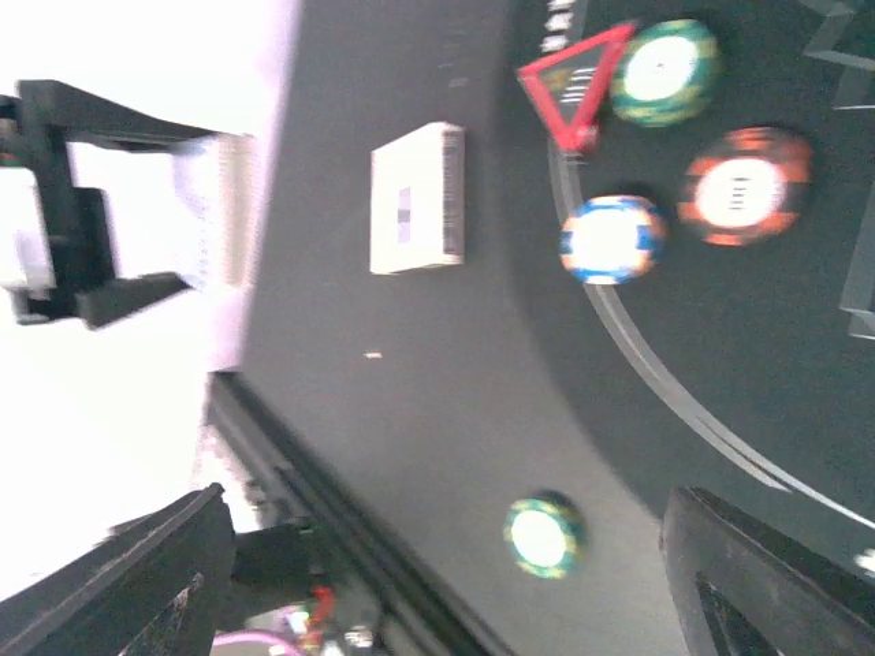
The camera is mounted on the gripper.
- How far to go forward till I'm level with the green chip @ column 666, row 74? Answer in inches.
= 7.1
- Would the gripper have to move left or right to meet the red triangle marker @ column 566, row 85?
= right
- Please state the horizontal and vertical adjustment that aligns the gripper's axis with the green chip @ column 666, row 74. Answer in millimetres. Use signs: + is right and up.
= 94, 71
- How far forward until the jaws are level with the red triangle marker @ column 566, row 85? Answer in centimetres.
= 22.7
